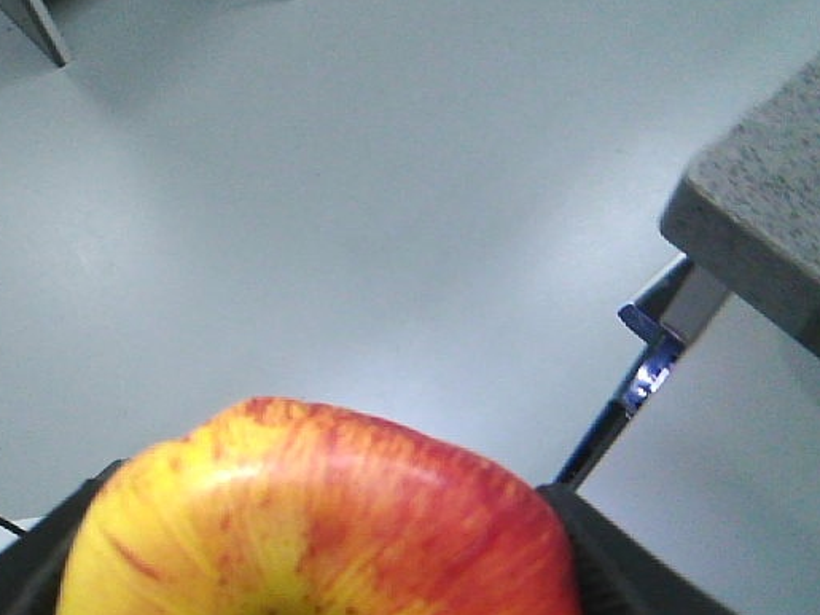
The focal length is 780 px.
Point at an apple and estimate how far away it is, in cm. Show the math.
Position in the image: (303, 575)
Edge pixels: (64, 574), (572, 574)
Span in the image = 572 - 64 = 508 px
Real span ≈ 5.9 cm
Distance from the camera = focal length * real span / span in the image = 780 * 5.9 / 508 = 9.1 cm
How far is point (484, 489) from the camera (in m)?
0.094
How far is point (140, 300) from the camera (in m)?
1.338
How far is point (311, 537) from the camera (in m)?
0.087
